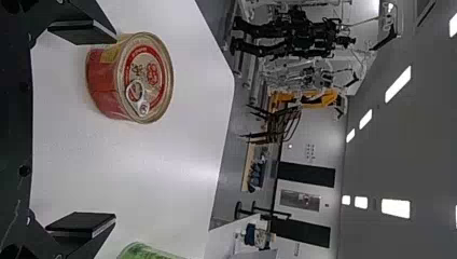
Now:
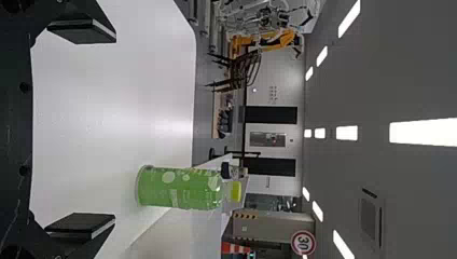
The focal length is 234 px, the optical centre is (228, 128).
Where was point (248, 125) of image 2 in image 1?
[280, 182]
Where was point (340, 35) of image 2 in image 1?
[387, 99]
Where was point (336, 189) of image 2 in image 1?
out of view
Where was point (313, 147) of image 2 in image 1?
[351, 216]
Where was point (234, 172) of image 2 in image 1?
[260, 237]
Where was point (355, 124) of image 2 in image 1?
[406, 199]
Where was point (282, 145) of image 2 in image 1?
[316, 209]
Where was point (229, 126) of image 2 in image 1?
[259, 180]
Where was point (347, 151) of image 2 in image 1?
[395, 228]
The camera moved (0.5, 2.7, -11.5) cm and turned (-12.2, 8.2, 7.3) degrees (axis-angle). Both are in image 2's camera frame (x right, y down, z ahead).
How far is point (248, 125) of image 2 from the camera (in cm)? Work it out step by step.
In image 1: (280, 182)
Lens distortion: small
With the camera's turn undone = (280, 182) rotated by (12.2, -8.2, -7.3) degrees = (248, 126)
Disparity in y = 126 - 125 = 1 px, too small to triangulate
Depth ≈ 1088.8 cm
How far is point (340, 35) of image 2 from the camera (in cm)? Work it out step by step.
In image 1: (387, 99)
Lens distortion: small
With the camera's turn undone = (387, 99) rotated by (12.2, -8.2, -7.3) degrees = (342, 33)
Disparity in x = 342 - 340 = 2 px, too small to triangulate
Depth ≈ 560.1 cm
